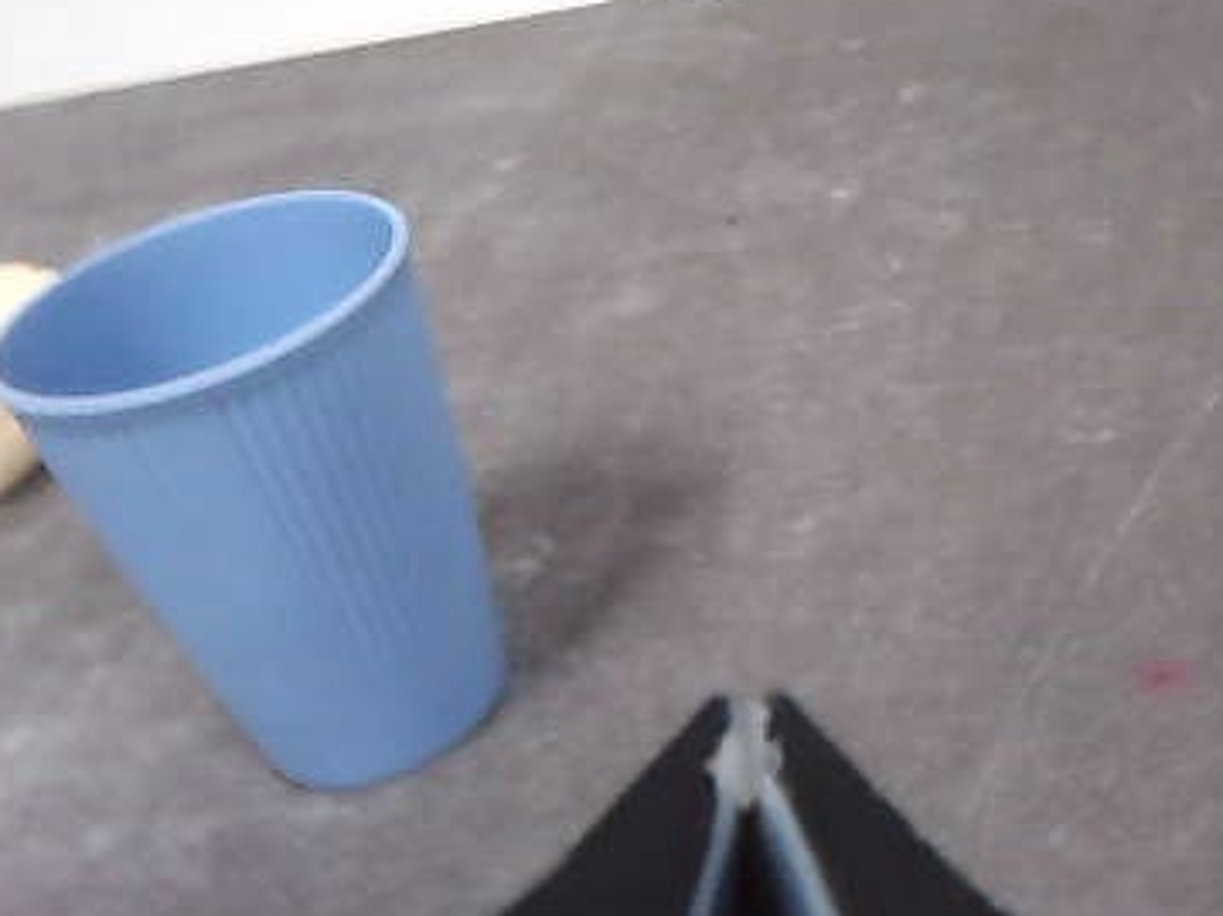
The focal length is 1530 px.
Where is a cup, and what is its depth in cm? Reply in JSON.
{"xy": [274, 488], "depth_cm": 27.6}
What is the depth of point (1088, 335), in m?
0.406
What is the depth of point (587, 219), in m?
0.556
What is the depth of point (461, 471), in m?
0.322
